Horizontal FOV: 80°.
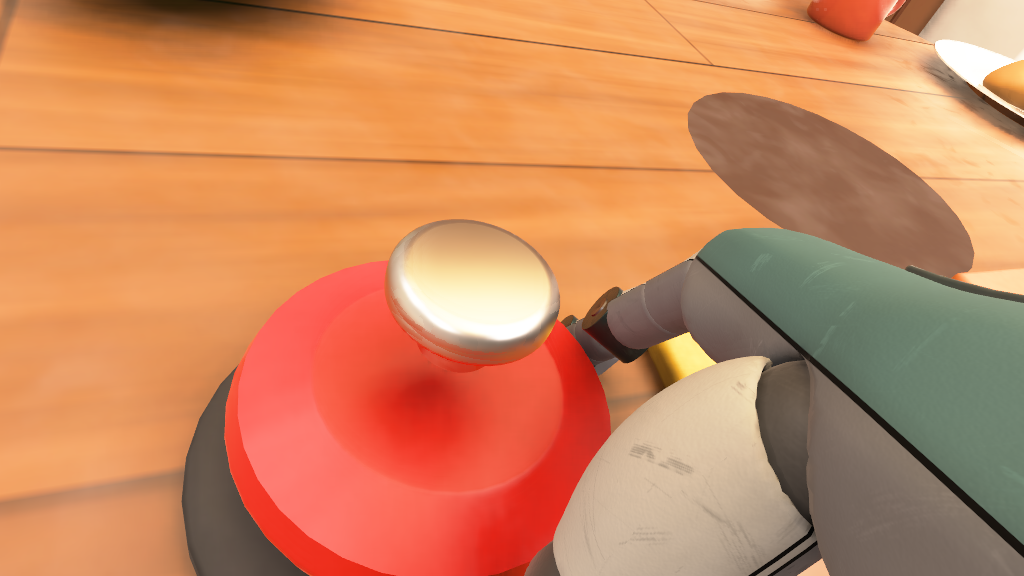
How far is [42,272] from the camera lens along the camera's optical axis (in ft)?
0.618

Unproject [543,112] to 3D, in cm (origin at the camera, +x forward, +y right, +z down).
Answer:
(35.3, 1.8, -10.1)

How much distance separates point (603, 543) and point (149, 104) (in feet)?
0.863

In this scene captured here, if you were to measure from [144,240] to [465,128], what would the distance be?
0.532 ft

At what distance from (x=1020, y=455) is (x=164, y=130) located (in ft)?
0.921

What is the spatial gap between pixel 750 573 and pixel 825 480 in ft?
0.064

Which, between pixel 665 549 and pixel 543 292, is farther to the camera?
pixel 543 292

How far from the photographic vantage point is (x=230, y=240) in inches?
8.61

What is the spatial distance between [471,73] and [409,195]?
0.130 m

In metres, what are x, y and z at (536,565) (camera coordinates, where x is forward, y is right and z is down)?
(0.103, 0.004, 0.046)

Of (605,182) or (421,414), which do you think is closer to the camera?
(421,414)

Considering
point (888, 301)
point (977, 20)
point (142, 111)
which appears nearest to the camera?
point (888, 301)

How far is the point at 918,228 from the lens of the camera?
1.273ft

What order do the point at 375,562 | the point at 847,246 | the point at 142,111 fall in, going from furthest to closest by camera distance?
the point at 847,246 > the point at 142,111 > the point at 375,562

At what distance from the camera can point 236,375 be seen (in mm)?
142

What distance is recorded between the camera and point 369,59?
33.8 centimetres

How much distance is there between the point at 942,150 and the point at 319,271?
1.707ft

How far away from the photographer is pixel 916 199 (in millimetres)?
419

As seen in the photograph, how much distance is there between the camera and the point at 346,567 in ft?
0.386

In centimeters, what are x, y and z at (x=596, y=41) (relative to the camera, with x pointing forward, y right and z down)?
(45.4, 6.2, -18.2)

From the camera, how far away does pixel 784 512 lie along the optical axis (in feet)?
0.249

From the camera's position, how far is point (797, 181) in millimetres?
386

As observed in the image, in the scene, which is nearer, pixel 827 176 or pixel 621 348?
pixel 621 348
